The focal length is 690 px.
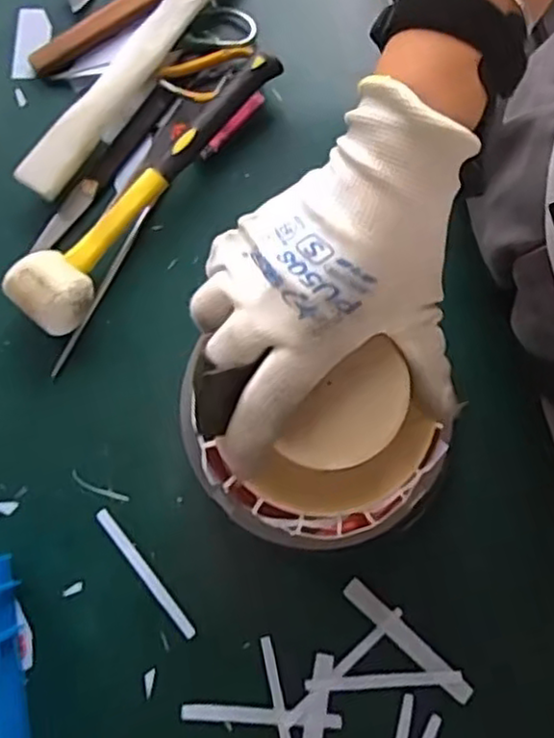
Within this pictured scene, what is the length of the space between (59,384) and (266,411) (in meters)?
0.326

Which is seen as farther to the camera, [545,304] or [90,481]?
[90,481]

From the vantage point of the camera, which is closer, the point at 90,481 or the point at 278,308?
the point at 278,308

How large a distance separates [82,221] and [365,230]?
0.370 metres

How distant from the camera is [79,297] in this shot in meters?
0.533

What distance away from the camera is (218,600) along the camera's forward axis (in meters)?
0.541

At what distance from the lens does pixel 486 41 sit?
0.892ft

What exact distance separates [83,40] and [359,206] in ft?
1.460

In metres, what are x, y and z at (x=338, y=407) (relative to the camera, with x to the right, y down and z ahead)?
(0.027, 0.015, 0.307)

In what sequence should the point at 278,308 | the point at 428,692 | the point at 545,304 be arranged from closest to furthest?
the point at 278,308 → the point at 545,304 → the point at 428,692

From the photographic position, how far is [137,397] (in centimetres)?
56.3

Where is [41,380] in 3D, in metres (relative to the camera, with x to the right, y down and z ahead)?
(-0.185, 0.004, 0.567)

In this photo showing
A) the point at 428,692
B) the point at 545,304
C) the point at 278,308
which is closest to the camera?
the point at 278,308

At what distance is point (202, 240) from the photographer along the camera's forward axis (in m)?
0.576

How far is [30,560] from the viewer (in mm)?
551

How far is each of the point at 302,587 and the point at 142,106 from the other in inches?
16.36

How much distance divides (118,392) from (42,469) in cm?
7.8

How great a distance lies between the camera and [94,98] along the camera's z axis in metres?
0.557

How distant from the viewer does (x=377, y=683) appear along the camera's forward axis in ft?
1.734

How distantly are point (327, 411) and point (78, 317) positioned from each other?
30.1 centimetres

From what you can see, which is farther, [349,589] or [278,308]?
[349,589]

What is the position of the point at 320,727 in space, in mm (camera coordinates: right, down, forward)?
(33, 242, 527)

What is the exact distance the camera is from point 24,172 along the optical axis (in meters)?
0.547
